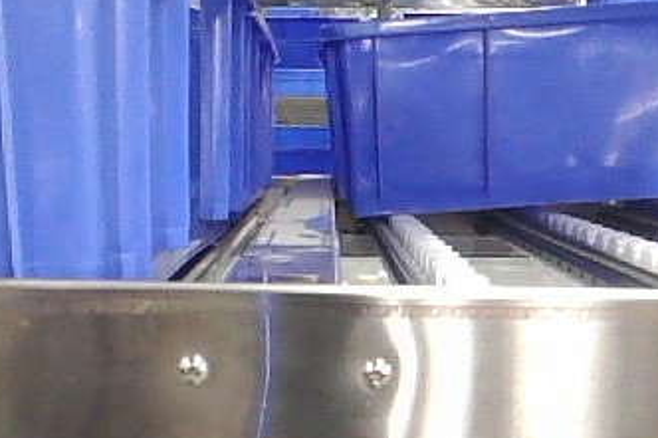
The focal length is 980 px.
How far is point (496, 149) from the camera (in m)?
0.91
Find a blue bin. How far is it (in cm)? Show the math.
Position in the image: (522, 121)
Endpoints: (587, 5), (599, 199)
Apparent size = sqrt((599 - 587)^2 + (199 - 5)^2) = 194 px
Actual size ≈ 17.3 cm
Depth = focal length * actual size / apparent size = 980 * 17.3 / 194 = 87.4 cm
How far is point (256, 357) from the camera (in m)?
0.30
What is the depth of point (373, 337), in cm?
30.0
